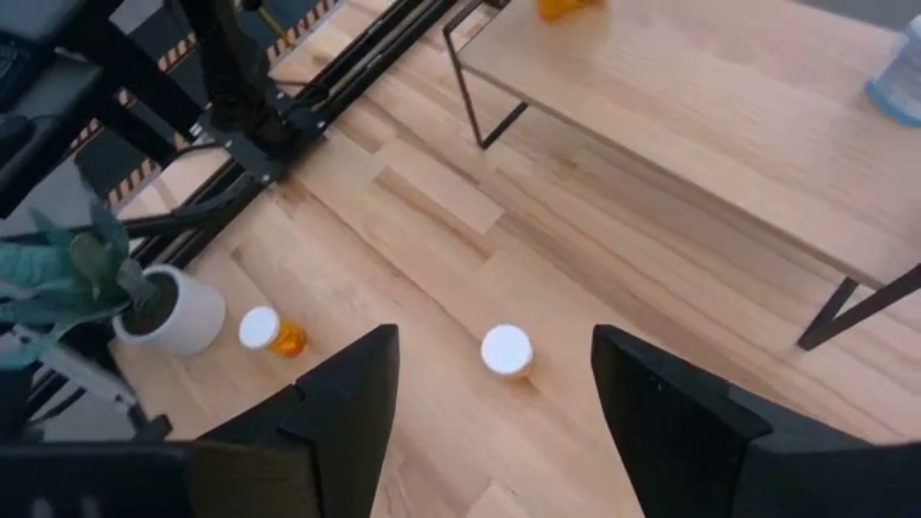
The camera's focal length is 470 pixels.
If this photo were printed on clear film and viewed from the front, would the white bottle at [894, 91] be on the right or left of the orange white-capped bottle at [269, 333]? Right.
Suppose someone pokes the white bottle at [894, 91] so it slides right in the picture; does it go toward the centre or away from the centre of the frame? Away from the centre.
Gripper's trailing side when heading for the orange white-capped bottle at [269, 333], camera view: left or right? Right.
